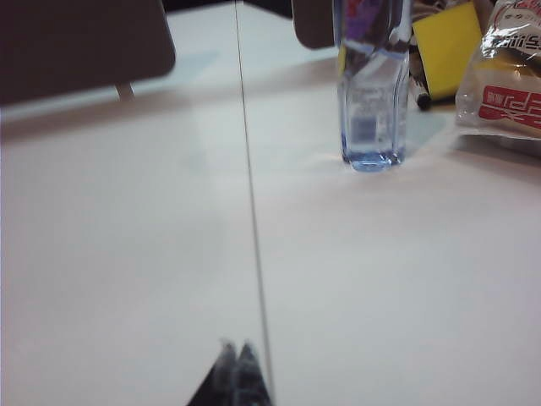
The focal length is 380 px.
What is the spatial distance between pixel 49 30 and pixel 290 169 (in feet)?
1.480

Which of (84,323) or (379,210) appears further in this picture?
(379,210)

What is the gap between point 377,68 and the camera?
31.5 cm

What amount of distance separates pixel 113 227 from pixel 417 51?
404 millimetres

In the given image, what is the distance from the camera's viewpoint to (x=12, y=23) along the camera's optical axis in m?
0.563

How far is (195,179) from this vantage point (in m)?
0.411

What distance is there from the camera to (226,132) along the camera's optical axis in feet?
1.620

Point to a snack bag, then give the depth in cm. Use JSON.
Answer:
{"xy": [507, 76], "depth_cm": 32.2}

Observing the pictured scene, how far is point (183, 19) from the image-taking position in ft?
3.861

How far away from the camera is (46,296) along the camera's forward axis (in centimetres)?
30.5

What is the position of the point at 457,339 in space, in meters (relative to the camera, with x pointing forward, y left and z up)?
(0.223, -0.105, -0.079)

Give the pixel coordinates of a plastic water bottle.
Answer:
(369, 85)

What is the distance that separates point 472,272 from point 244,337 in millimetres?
157

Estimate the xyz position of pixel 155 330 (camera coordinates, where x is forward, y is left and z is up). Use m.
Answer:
(0.262, 0.082, -0.087)

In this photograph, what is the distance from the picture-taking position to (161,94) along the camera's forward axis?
654 mm

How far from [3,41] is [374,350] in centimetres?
67.0

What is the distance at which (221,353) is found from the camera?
24.0 centimetres

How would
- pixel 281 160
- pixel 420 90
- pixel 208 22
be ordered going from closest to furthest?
pixel 281 160 < pixel 420 90 < pixel 208 22

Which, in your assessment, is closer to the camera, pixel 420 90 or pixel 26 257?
pixel 26 257
